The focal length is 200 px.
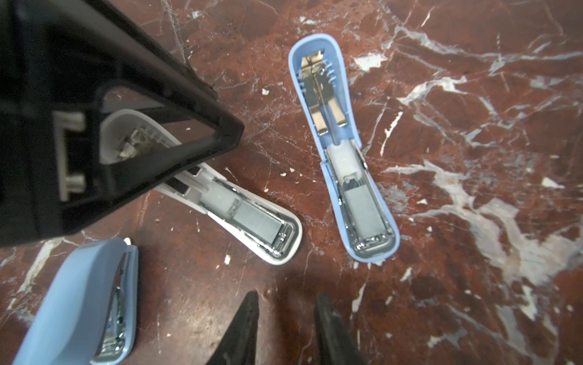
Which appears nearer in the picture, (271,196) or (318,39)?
(318,39)

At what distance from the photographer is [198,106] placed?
0.08 m

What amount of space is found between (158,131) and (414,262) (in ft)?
0.47

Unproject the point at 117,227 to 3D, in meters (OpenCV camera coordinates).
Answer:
(-0.116, 0.029, 0.143)

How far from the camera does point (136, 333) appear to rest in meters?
0.12

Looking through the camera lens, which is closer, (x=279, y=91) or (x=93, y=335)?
(x=93, y=335)

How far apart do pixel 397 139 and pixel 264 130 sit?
0.09 metres

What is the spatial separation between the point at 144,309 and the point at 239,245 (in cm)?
6.6

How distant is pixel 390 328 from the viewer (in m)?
0.10

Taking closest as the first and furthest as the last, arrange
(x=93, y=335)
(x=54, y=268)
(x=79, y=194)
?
(x=79, y=194) < (x=93, y=335) < (x=54, y=268)

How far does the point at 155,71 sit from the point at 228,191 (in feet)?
0.22

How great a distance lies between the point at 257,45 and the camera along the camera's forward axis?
0.17 meters

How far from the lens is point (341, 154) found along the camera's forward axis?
113mm

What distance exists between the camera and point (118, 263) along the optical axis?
0.12 m

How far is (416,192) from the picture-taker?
4.52 inches

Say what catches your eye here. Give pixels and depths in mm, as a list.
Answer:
- open blue stapler [347,158]: 112 mm
- shut blue stapler [85,300]: 100 mm
- white stapler [252,221]: 116 mm

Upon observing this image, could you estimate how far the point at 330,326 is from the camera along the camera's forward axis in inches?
2.75

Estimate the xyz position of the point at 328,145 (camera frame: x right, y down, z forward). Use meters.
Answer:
(0.025, -0.020, 0.116)
